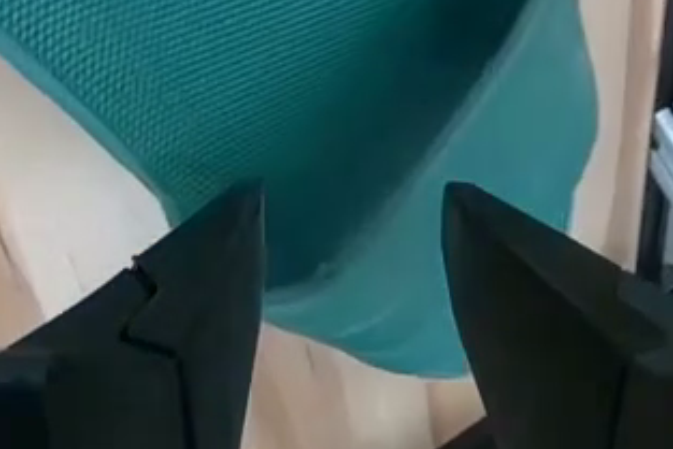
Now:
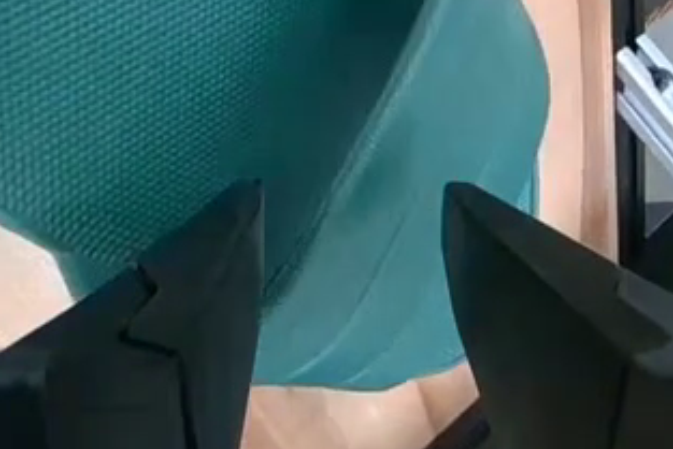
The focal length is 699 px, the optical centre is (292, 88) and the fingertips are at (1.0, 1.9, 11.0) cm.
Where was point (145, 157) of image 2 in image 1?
[242, 128]
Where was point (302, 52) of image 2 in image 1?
[389, 57]
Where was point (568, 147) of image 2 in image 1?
[600, 195]
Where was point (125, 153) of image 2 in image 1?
[228, 121]
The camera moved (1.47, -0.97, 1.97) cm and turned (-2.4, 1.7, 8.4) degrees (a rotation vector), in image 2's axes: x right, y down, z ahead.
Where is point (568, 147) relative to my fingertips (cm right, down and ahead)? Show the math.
Match in image 1: (600, 195)
Lens distortion: small
With the camera's turn undone = (600, 195) rotated by (2.4, -1.7, -8.4) degrees = (584, 120)
Disparity in y = 120 − 147 = -27 px
Pixels from centre = 120 − 88 = 32 px
Depth = (focal length × move down − pixels from centre × move ahead) / disparity = (699 × (-0.97) − 32 × 1.97) / (-27) = (-678.03 − 63.04) / (-27) = -741.07 / (-27) = 27.4 cm
Right of the camera = (x − centre x) × depth / focal length = (568 − 292) × 27.4 / 699 = 10.8 cm
Down from the camera = (y − centre y) × depth / focal length = (147 − 88) × 27.4 / 699 = 2.3 cm
Offset = (right, down, depth) − fingertips = (10.8, 2.3, 27.4) − (1.0, 1.9, 11.0) = (9.8, 0.4, 16.4) cm
Is that point where the fingertips would close? no
